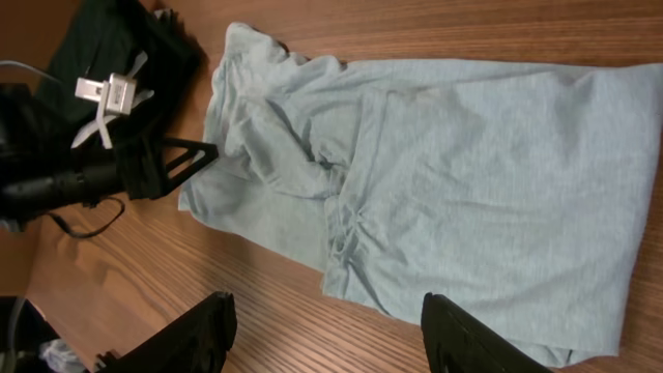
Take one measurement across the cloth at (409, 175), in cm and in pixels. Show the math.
Physical size ≈ 45.5 cm
Endpoints: (204, 135), (645, 223)
Apparent size = sqrt((645 - 204)^2 + (223 - 135)^2) = 450 px
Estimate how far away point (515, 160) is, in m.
0.26
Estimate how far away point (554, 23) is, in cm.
25.4
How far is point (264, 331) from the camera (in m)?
0.37
